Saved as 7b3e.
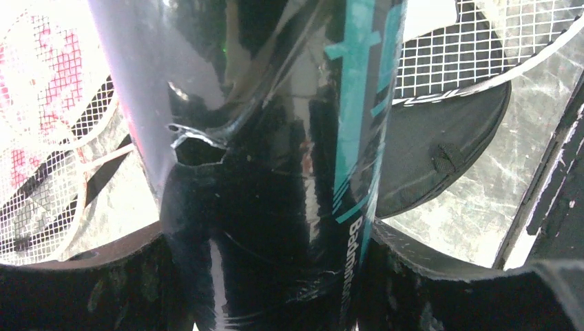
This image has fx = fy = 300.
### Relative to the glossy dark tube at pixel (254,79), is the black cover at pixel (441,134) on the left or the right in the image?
right

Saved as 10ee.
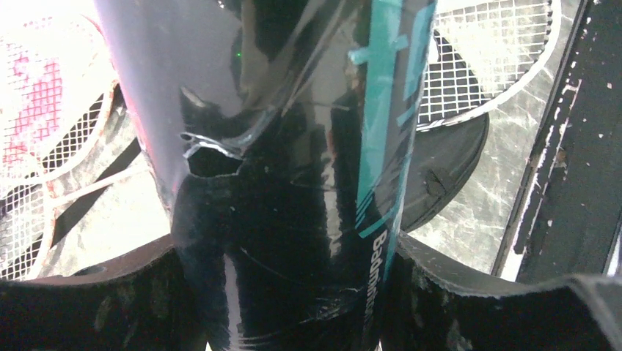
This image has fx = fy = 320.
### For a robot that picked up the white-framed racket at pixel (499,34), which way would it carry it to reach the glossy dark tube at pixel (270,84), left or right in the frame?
left

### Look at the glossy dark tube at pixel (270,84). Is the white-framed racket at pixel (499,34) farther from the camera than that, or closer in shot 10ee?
farther

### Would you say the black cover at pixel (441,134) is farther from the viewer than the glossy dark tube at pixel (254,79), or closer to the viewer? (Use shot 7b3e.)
farther

